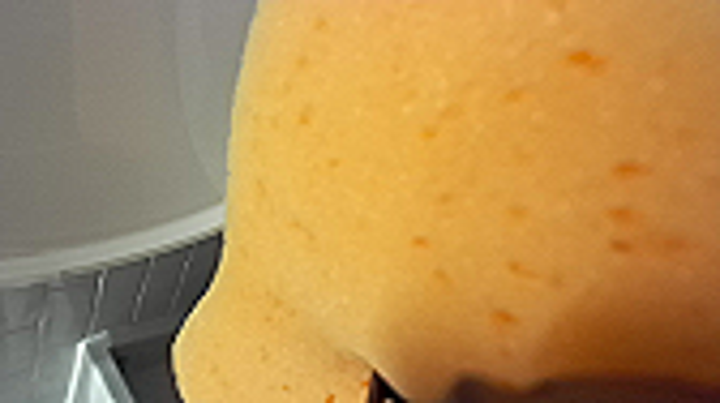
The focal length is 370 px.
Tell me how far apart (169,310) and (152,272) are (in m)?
0.151

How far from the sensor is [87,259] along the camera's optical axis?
0.239 meters

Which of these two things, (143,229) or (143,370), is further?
(143,370)

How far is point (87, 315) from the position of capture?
25.76 inches

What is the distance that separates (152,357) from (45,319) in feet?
0.891

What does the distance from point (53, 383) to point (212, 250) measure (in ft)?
1.218

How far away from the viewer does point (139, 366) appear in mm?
803

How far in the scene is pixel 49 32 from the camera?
8.86 inches

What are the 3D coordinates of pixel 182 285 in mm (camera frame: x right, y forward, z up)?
(-351, 781, -168)

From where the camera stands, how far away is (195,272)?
2.573 feet

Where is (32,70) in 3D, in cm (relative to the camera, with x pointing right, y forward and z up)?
(-19.6, 22.9, 8.3)

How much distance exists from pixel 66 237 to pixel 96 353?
58.8 centimetres

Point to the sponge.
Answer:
[460,195]

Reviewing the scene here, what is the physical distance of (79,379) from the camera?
2.322ft

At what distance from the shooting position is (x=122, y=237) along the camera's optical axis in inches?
10.13

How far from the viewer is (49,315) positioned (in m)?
0.597

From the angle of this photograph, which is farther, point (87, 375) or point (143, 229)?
point (87, 375)
